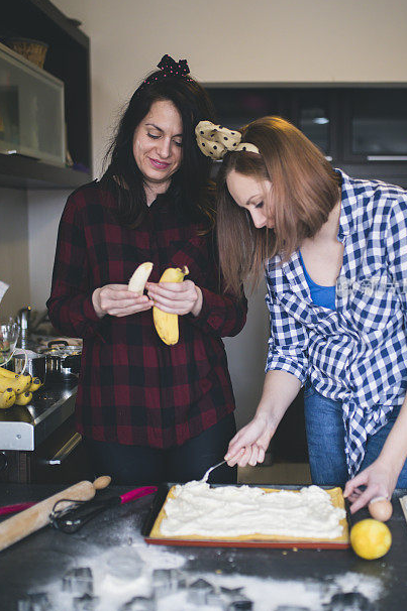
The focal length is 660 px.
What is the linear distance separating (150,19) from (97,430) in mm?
2485

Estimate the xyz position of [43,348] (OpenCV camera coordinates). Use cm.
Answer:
(-68, 18, 285)

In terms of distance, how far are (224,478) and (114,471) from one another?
278mm

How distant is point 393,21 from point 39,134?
1.85m

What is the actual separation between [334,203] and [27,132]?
1.66 m

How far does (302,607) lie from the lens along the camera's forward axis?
89 cm

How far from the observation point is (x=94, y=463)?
5.25 feet

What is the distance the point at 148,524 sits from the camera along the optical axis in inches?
43.7

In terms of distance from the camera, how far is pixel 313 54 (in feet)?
10.8

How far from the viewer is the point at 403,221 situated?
1.28 metres

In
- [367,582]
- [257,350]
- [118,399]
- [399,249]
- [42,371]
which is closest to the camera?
[367,582]

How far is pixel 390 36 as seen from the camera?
3240mm

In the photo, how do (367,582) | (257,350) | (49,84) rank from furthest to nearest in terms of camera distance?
(257,350)
(49,84)
(367,582)

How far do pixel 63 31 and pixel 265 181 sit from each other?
2086mm

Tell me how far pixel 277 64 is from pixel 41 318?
1.76 meters

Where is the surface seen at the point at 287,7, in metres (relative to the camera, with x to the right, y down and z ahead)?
(0.42, -1.51, 3.27)

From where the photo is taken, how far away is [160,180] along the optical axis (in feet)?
5.39

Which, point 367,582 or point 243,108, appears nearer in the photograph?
point 367,582

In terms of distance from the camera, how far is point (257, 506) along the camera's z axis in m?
1.16

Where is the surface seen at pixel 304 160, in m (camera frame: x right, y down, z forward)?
(0.20, -0.29, 1.29)

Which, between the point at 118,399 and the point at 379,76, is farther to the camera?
the point at 379,76

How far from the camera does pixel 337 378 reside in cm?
146

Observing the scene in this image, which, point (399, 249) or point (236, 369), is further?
point (236, 369)
